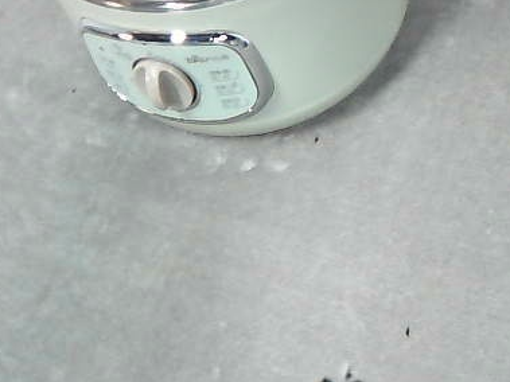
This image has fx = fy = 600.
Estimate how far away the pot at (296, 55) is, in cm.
39.7
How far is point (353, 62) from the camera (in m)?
0.412
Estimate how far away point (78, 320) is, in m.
0.418
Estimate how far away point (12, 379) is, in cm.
40.7
